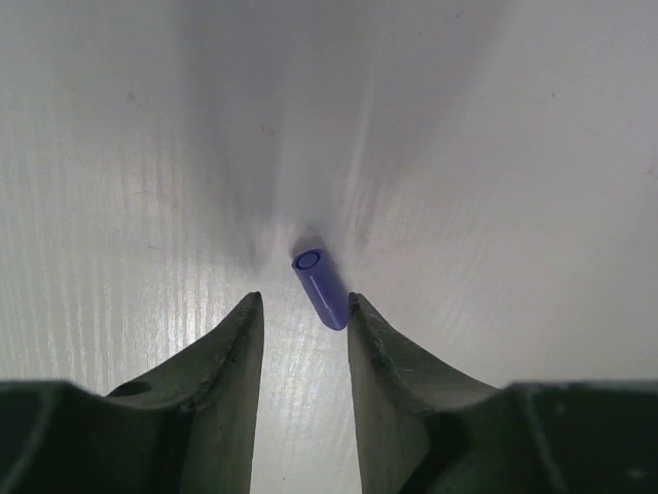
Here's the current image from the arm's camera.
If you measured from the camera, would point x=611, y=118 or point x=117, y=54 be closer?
point x=117, y=54
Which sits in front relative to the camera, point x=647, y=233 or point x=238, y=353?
point x=238, y=353
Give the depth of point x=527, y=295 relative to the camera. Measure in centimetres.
18.6cm
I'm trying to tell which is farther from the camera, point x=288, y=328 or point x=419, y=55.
point x=288, y=328
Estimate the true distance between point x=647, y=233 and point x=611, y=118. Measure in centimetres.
5.9cm
